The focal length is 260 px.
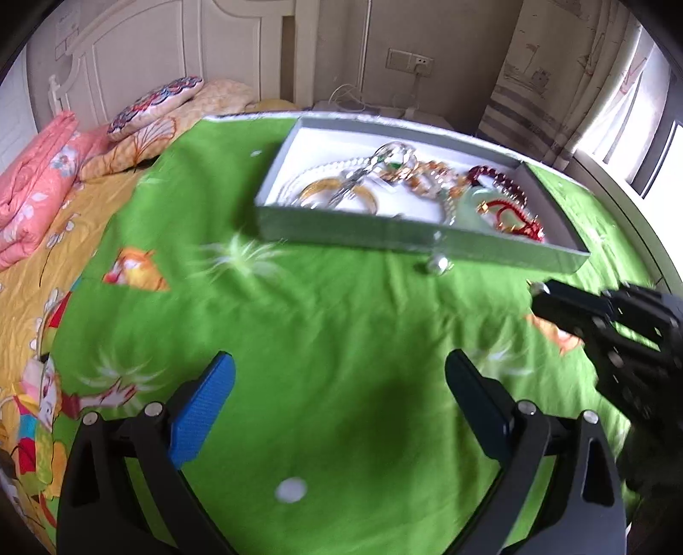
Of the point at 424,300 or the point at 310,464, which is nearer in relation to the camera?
the point at 310,464

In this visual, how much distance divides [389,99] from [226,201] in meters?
0.941

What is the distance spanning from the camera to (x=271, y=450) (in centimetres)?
10.1

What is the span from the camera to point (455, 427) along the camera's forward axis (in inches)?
4.35

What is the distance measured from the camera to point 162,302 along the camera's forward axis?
13.6 cm

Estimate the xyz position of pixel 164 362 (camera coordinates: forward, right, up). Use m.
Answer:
(0.117, -0.097, -0.045)

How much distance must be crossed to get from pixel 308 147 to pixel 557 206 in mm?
282

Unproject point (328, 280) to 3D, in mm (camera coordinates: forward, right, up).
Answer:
(160, -7, 0)

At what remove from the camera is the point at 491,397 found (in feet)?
0.243

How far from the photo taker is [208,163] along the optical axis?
231mm

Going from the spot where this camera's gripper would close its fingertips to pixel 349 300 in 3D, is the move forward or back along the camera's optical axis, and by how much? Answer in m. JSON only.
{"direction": "forward", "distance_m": 0.021}

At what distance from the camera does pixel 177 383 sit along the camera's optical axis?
0.367 feet

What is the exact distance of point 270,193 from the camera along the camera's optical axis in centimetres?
17.9

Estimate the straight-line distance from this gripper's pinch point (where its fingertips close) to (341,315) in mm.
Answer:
22

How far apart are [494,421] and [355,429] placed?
66 mm

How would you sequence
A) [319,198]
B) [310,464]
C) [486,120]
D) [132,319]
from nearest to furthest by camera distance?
[310,464]
[132,319]
[319,198]
[486,120]

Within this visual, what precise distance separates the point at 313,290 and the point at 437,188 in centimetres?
15.8

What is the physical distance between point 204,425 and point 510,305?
0.632 feet

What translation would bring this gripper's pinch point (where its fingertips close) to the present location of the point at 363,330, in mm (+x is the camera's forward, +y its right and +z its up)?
(10, 13, 8)

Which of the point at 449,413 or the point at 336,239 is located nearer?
the point at 449,413

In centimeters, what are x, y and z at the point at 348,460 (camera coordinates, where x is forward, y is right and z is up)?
(10.1, 0.4, -8.2)

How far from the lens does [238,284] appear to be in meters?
0.151

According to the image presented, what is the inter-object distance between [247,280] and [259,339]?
4.0 cm

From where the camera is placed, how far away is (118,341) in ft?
0.385

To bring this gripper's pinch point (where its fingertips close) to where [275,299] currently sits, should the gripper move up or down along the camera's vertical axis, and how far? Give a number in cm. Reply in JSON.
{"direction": "up", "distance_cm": 2.4}

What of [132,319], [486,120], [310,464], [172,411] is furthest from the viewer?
[486,120]

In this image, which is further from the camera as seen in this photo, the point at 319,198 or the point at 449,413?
the point at 319,198
